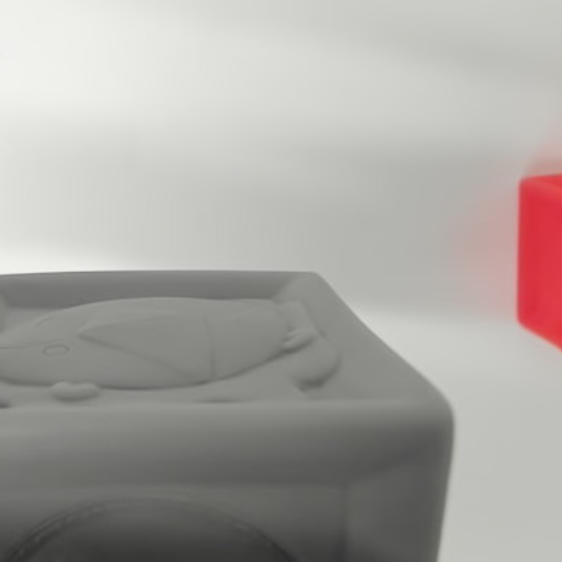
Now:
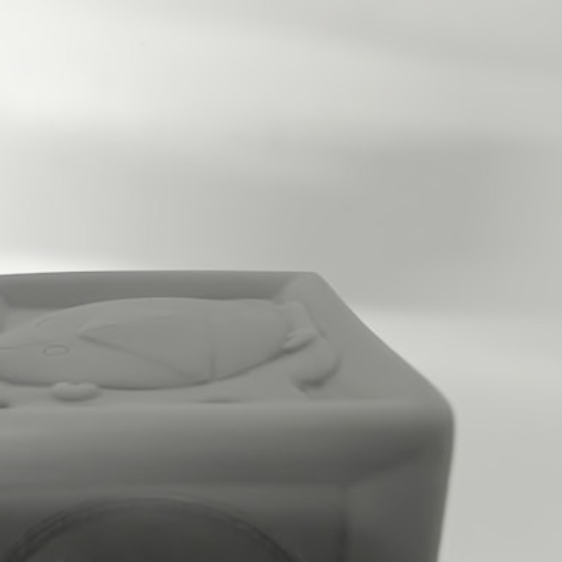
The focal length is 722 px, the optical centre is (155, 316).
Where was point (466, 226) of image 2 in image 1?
[311, 245]
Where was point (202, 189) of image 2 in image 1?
[59, 199]
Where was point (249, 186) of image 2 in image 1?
[104, 198]
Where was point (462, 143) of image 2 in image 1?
[306, 166]
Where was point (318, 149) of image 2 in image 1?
[169, 165]
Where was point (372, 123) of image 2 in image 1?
[220, 143]
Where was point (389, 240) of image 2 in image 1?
[239, 256]
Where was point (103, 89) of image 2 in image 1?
out of view
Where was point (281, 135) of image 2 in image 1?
[133, 150]
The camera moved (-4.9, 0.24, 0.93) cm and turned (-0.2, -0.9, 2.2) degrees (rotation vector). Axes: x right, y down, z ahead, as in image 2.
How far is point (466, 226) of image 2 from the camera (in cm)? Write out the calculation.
In image 1: (311, 245)
Lens distortion: small
Without the rotation = (311, 245) rotated by (0.2, 0.9, -2.2) degrees = (320, 236)
Disparity in x = 320 - 466 = -146 px
Pixels from centre = 320 - 155 = 165 px
Depth = (focal length * move right - pixels from centre * move ahead) / disparity = (722 * (-4.9) - 165 * 0.93) / (-146) = (-3537.8 - 153.45) / (-146) = -3691.25 / (-146) = 25.3 cm
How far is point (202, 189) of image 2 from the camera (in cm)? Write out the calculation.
In image 1: (59, 199)
Lens distortion: small
Without the rotation = (59, 199) rotated by (0.2, 0.9, -2.2) degrees = (66, 200)
Disparity in x = 66 - 202 = -136 px
Pixels from centre = 66 - 155 = -89 px
Depth = (focal length * move right - pixels from centre * move ahead) / disparity = (722 * (-4.9) - (-89) * 0.93) / (-136) = (-3537.8 - (-82.77)) / (-136) = -3455.03 / (-136) = 25.4 cm
